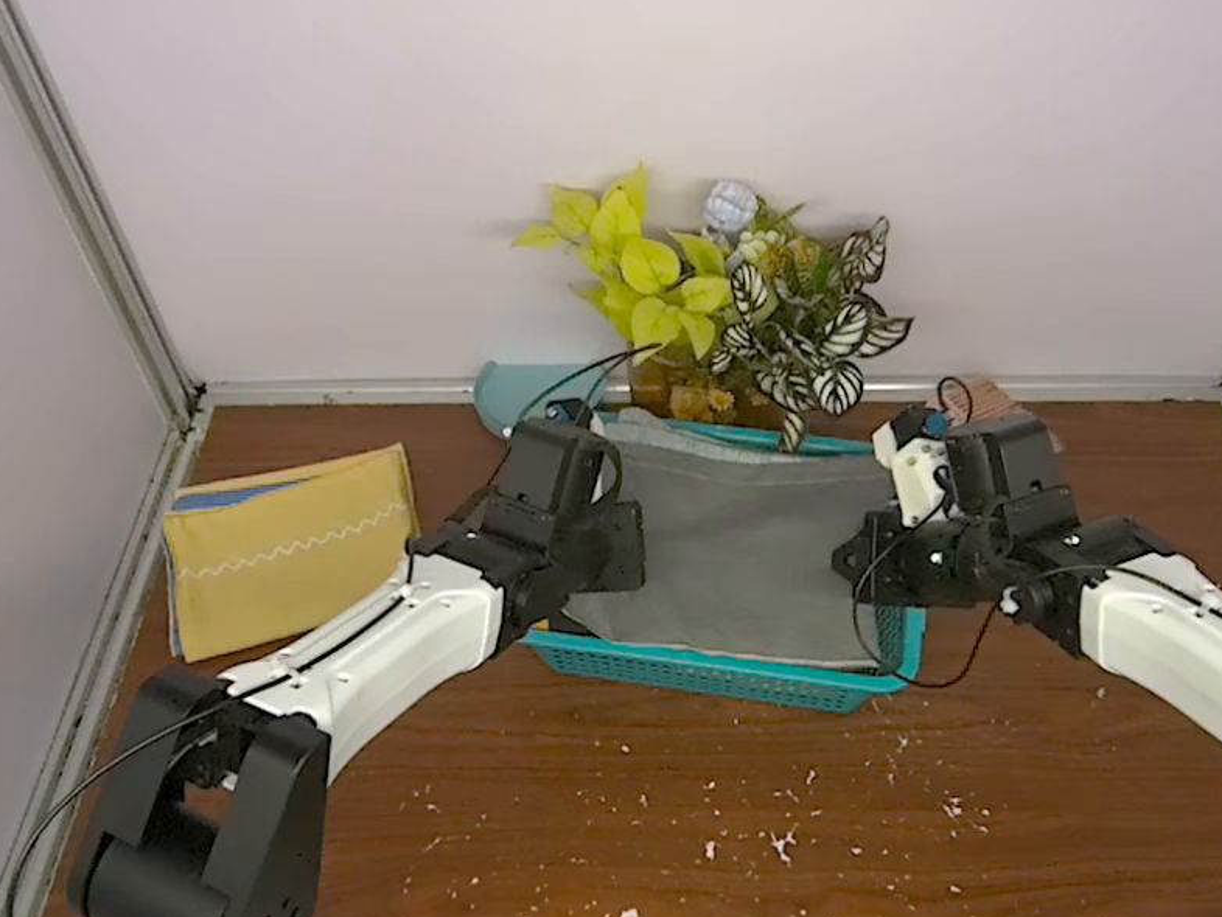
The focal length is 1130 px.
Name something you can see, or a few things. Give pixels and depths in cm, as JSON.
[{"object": "artificial green plant", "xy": [751, 316], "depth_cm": 94.2}]
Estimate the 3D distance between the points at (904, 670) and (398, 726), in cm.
44.4
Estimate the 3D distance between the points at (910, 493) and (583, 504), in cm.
24.1
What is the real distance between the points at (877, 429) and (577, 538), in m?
0.245
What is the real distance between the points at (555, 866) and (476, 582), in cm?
35.7
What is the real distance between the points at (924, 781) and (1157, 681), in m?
0.377
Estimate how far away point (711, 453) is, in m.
0.995
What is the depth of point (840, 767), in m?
0.960
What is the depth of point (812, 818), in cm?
92.2
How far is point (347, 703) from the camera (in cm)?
53.6
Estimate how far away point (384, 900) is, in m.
0.897
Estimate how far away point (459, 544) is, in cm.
69.1
